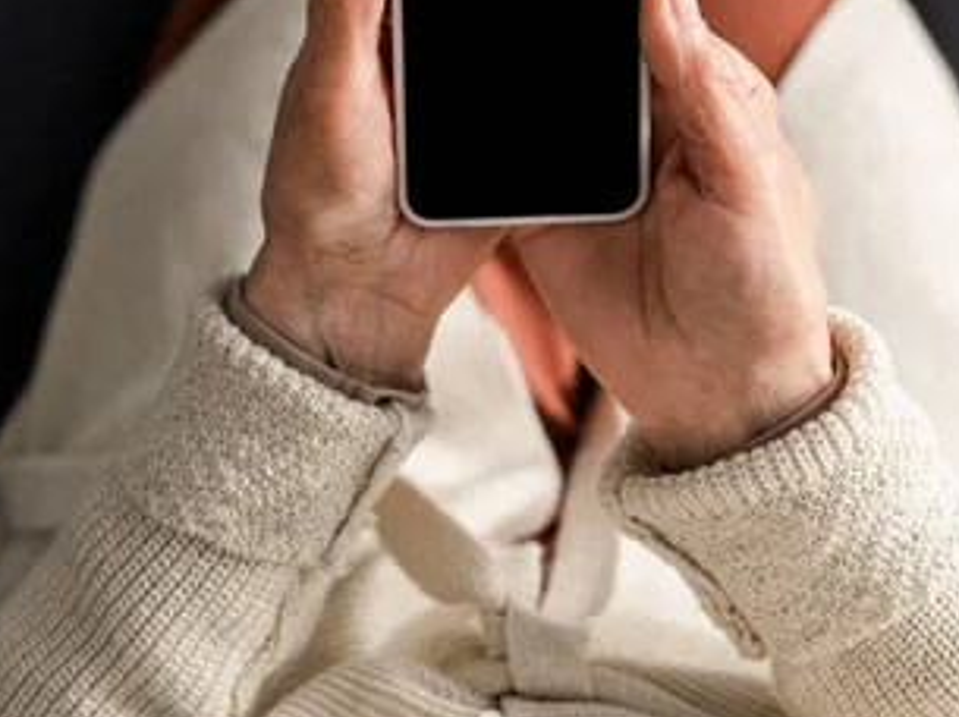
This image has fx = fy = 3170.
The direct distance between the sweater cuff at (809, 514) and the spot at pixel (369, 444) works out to 5.3 inches.
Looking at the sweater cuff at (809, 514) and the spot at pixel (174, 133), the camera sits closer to the sweater cuff at (809, 514).
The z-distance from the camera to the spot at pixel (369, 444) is 37.9 inches.
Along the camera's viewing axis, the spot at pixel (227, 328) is 37.9 inches out.
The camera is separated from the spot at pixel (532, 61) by 37.4 inches.
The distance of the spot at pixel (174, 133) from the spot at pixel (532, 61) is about 10.1 inches.
